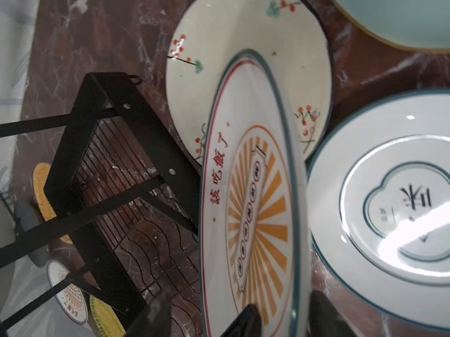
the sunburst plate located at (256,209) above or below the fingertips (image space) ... above
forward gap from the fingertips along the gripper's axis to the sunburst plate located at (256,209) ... 0.051 m
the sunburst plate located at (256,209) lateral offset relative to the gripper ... 0.009 m right
